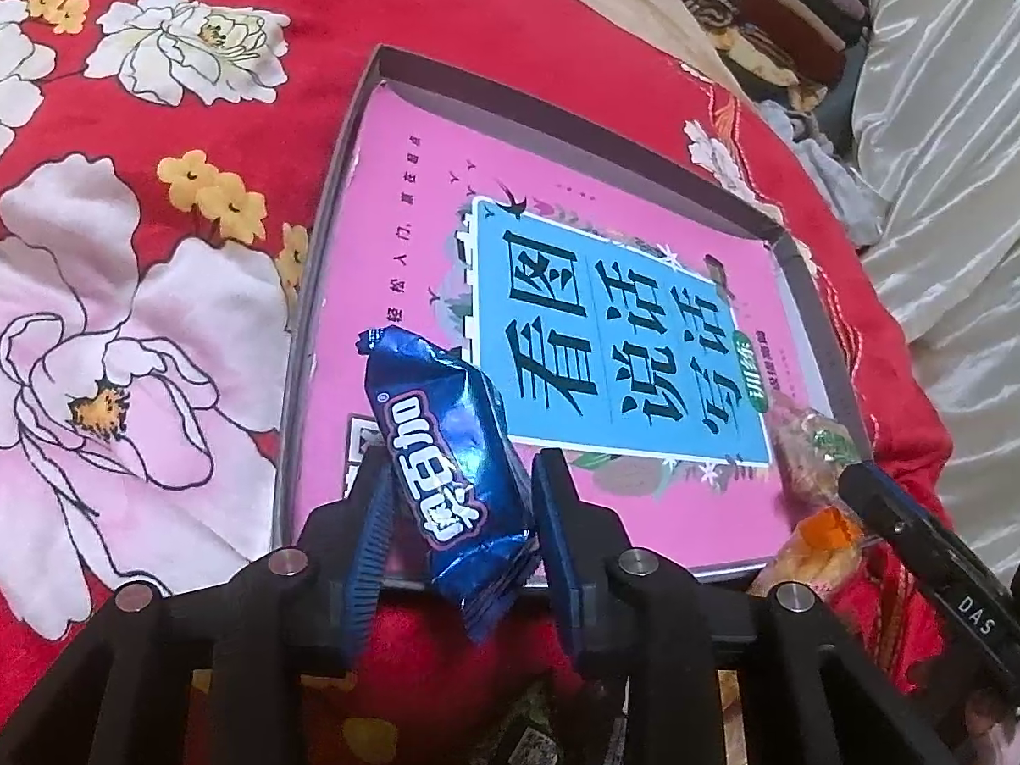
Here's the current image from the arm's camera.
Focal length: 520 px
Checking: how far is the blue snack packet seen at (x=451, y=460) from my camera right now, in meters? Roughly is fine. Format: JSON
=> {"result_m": 0.11}
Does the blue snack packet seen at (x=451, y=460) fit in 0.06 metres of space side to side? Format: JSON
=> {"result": true}
